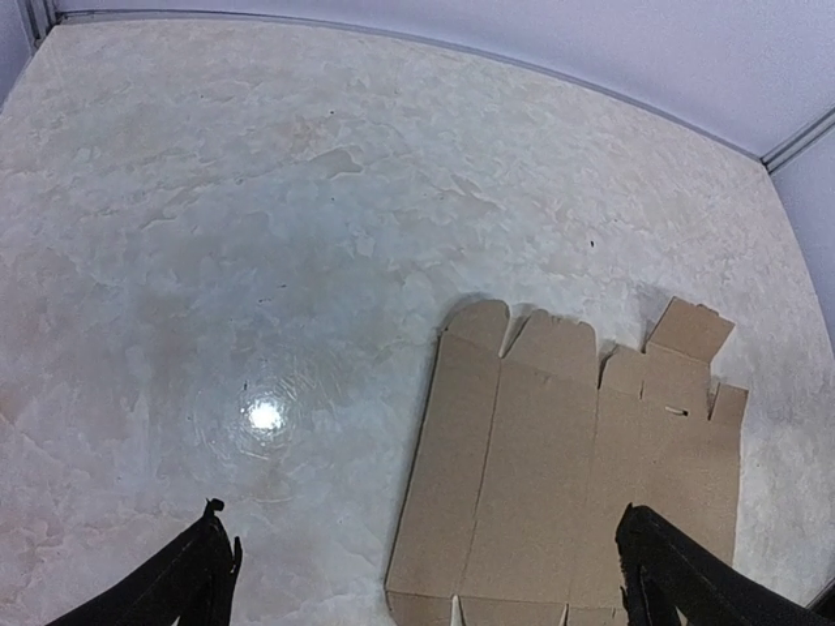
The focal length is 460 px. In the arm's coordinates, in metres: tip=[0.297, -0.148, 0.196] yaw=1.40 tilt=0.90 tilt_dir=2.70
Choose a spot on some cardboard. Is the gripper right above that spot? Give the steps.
Cardboard: at (535, 457)
Spot straight below the gripper: (323, 513)
Offset right in the image: about 0.150 m
Offset up in the image: about 0.036 m
Image right, in the arm's axes = (cos(yaw), sin(yaw)) = (cos(1.40), sin(1.40)) = (0.170, 0.985)
Image up, in the arm's axes = (-sin(yaw), cos(yaw)) = (-0.985, 0.170)
Move = offset right * image right + offset up * image up = 0.150 * (0.170, 0.985) + 0.036 * (-0.985, 0.170) = (-0.010, 0.154) m
New position = tip + move = (0.297, -0.148) + (-0.010, 0.154) = (0.287, 0.006) m
Length of the move = sqrt((-0.010)^2 + 0.154^2) = 0.154 m
Lined up (within 0.02 m)? 0.154 >= 0.02, so no
